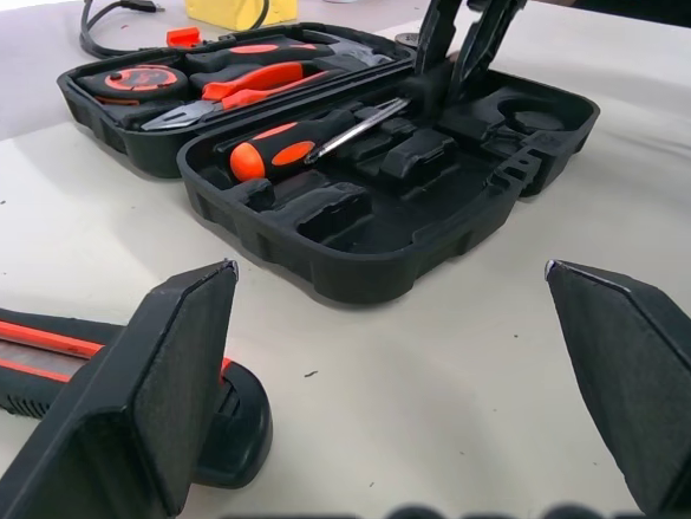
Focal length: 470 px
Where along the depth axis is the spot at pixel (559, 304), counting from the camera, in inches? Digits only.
3.9
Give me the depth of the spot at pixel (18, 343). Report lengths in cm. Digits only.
15.8
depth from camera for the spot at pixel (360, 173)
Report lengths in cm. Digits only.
24.9
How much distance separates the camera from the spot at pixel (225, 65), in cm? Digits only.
33.6
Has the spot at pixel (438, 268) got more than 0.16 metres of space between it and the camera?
Yes
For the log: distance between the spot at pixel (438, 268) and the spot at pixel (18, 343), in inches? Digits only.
6.3
